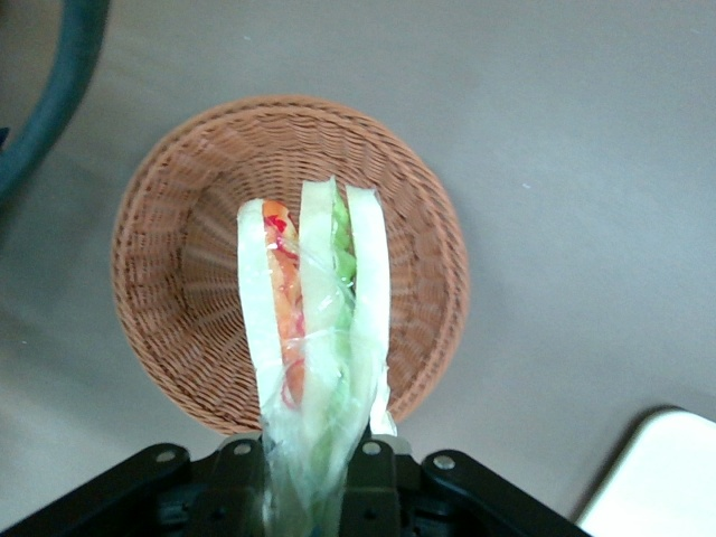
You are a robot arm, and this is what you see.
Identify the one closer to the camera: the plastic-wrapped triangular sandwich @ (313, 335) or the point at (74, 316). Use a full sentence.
Of the plastic-wrapped triangular sandwich @ (313, 335) and the point at (74, 316), the shallower in depth is the plastic-wrapped triangular sandwich @ (313, 335).
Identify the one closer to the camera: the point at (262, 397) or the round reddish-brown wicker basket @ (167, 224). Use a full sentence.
Of the point at (262, 397) and the round reddish-brown wicker basket @ (167, 224), the shallower in depth is the point at (262, 397).
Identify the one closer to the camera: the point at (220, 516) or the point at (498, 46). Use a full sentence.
Of the point at (220, 516) and the point at (498, 46), the shallower in depth is the point at (220, 516).
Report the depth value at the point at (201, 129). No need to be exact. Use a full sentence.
The point at (201, 129) has a depth from the camera of 331 mm.
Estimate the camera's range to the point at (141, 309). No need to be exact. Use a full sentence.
The camera sees the point at (141, 309) at a depth of 374 mm.
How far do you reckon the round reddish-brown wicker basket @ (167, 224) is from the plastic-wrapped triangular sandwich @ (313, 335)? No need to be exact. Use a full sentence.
From the round reddish-brown wicker basket @ (167, 224) to the plastic-wrapped triangular sandwich @ (313, 335) it is 295 mm.
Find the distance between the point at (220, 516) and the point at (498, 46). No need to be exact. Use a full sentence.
A straight line from the point at (220, 516) to the point at (498, 46) would be 374 mm long.
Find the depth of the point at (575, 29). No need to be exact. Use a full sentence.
By my estimate, the point at (575, 29) is 337 mm from the camera.
